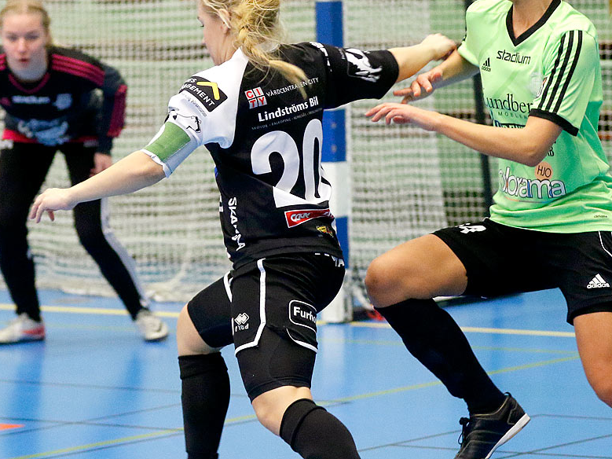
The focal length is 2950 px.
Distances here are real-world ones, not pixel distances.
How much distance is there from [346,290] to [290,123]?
8262 millimetres

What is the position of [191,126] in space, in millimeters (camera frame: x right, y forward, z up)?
(-275, 7060, 246)

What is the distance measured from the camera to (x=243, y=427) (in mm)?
10493

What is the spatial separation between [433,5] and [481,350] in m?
7.20

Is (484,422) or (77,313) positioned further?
(77,313)

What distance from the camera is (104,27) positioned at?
18.5 m

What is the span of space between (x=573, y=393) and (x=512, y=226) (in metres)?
3.73

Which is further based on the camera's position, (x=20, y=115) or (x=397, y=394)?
(x=20, y=115)

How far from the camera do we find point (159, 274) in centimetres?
1873

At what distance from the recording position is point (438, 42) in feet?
27.5

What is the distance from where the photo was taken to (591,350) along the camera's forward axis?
726 centimetres

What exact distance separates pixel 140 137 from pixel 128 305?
464 cm

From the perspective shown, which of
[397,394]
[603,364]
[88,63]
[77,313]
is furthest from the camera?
[77,313]

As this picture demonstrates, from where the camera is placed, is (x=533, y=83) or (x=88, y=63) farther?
(x=88, y=63)

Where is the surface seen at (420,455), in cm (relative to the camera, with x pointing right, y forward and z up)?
(37, 946, -72)

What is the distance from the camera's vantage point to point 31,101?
45.2 feet

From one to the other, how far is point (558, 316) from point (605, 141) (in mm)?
4072

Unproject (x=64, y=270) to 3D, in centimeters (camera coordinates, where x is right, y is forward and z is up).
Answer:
(-154, 1880, -26)

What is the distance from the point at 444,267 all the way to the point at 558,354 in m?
5.50

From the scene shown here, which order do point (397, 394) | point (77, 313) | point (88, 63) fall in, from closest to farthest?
point (397, 394) < point (88, 63) < point (77, 313)

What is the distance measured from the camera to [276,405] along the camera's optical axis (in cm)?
693

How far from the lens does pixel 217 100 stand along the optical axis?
7100mm

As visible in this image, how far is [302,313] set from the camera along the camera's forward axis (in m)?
7.14
